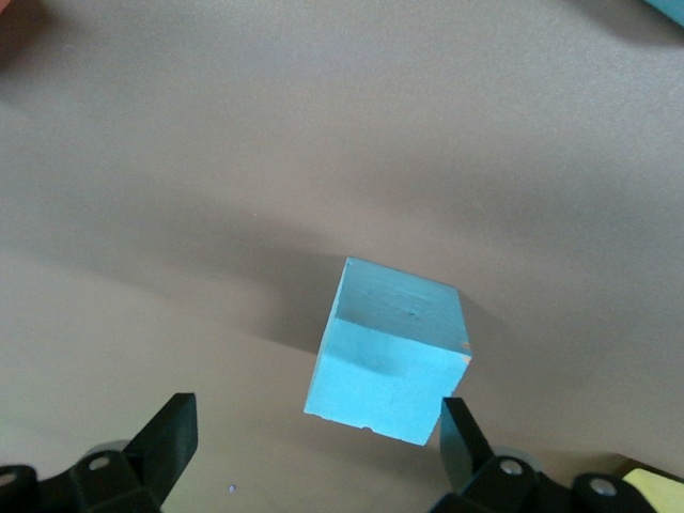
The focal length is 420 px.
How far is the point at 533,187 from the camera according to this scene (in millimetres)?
196

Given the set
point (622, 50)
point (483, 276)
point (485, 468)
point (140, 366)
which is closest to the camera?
point (485, 468)

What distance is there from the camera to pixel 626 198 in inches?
7.63

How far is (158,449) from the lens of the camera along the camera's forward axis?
120 millimetres

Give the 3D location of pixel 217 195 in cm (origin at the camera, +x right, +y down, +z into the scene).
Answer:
(-6.6, -3.4, 21.5)

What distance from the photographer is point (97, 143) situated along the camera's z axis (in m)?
0.21

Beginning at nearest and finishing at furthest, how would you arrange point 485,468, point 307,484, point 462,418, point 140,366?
point 485,468
point 462,418
point 140,366
point 307,484

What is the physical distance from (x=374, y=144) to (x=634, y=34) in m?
0.11

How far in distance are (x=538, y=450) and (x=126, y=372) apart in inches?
11.06

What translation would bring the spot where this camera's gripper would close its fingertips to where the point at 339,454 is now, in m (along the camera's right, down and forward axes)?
(0.006, 0.076, 0.130)

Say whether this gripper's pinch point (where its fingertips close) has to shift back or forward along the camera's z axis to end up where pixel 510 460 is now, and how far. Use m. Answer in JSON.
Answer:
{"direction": "back", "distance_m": 0.058}

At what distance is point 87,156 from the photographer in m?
0.21

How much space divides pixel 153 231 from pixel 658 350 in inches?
11.38

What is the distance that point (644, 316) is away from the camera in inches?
8.69

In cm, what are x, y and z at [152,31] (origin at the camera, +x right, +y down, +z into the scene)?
(-8.6, -10.2, 18.3)

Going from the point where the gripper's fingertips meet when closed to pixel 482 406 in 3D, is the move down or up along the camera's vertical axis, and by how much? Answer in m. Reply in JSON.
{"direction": "down", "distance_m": 0.030}

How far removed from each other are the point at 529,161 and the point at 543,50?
0.152ft

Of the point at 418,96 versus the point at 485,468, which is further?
the point at 418,96

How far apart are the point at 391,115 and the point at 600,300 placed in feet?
0.48

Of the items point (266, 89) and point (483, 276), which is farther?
point (483, 276)

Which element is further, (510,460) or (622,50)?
(622,50)

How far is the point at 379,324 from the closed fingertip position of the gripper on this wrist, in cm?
4.5

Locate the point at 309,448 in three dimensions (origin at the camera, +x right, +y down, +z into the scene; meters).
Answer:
(-0.026, 0.134, 0.295)

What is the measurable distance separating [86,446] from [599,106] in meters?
0.40

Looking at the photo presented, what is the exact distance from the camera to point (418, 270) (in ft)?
0.73

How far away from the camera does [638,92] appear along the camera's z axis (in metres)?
0.17

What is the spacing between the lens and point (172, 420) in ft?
0.42
